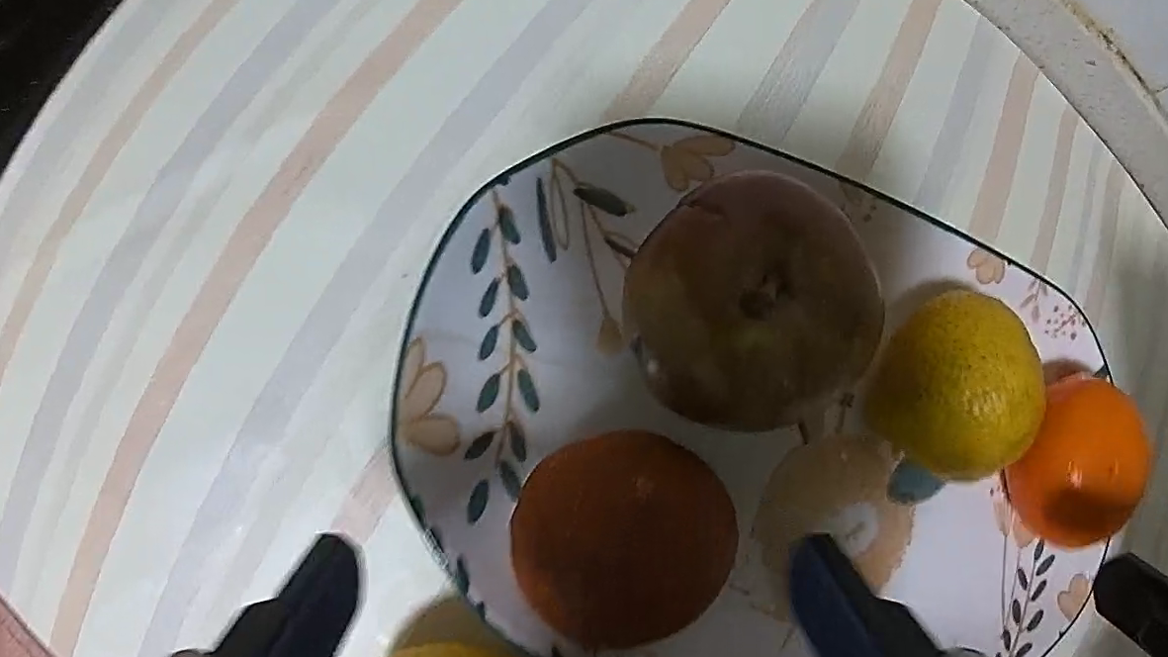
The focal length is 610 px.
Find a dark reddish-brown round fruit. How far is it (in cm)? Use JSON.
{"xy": [625, 537], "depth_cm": 12.1}
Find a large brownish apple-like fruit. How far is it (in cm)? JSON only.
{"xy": [752, 300], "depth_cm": 12.3}
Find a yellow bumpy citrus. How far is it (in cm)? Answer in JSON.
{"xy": [959, 384], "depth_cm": 13.8}
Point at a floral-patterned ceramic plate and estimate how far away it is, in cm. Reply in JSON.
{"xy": [460, 332], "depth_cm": 16.0}
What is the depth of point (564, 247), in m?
0.172
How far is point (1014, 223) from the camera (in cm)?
20.4
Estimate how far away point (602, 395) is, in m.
0.176
